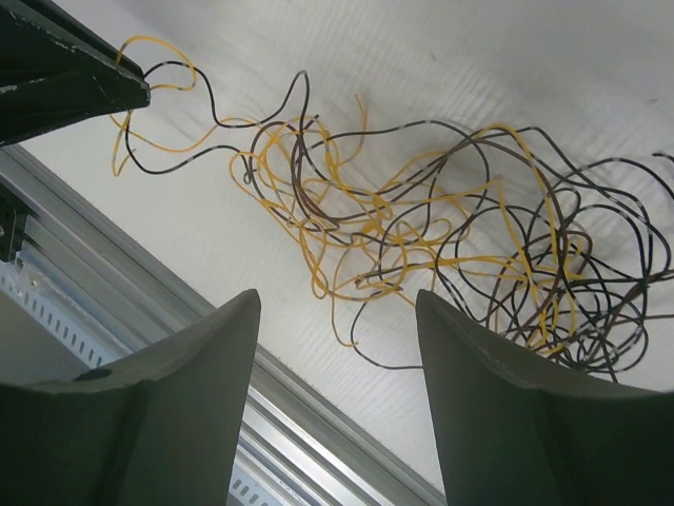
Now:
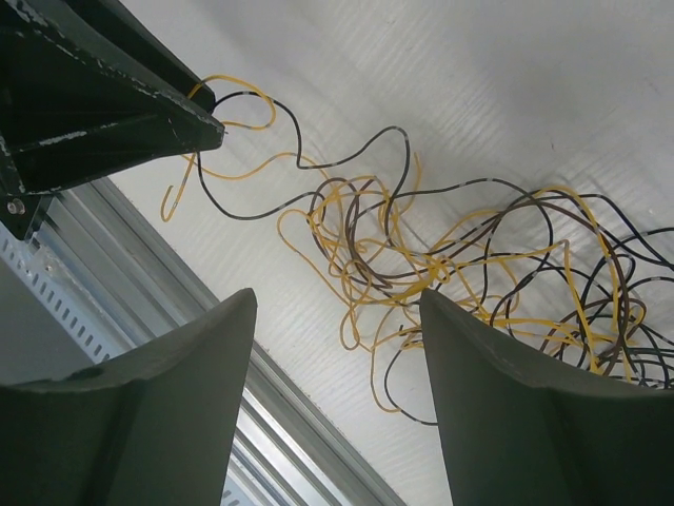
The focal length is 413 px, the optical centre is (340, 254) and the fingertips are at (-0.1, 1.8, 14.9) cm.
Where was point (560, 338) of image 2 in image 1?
[511, 276]
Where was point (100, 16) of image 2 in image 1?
out of view
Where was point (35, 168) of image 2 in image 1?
out of view
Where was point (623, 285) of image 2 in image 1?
[561, 218]
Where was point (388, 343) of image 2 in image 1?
[346, 287]
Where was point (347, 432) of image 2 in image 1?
[322, 387]
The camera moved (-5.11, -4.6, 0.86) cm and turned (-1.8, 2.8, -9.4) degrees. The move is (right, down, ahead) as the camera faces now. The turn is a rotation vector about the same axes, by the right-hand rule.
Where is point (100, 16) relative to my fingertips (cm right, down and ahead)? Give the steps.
Match in image 1: out of view, so can't triangulate
Depth ≈ 14.0 cm
Right of the camera ≈ -8.3 cm
Down from the camera ≈ -8.1 cm
Offset = (right, down, depth) - fingertips = (-8.3, -8.1, 14.0) - (-0.1, 1.8, 14.9) = (-8.2, -9.9, -0.9) cm
Is that point where the fingertips would close? no
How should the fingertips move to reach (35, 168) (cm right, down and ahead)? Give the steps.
Match in image 1: out of view, so can't triangulate
Depth ≈ 14.1 cm
Right of the camera ≈ -10.6 cm
Down from the camera ≈ -3.0 cm
Offset = (right, down, depth) - fingertips = (-10.6, -3.0, 14.1) - (-0.1, 1.8, 14.9) = (-10.5, -4.8, -0.8) cm
Is that point where the fingertips would close? no
